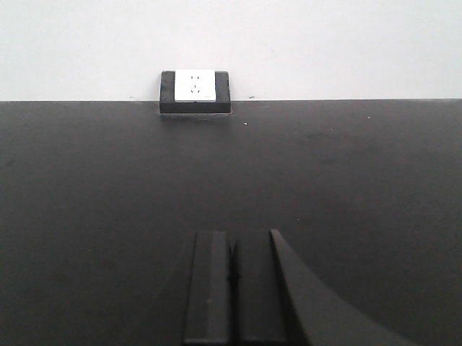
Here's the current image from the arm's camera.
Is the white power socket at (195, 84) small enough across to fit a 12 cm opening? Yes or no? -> yes
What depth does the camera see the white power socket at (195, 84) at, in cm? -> about 75.0 cm
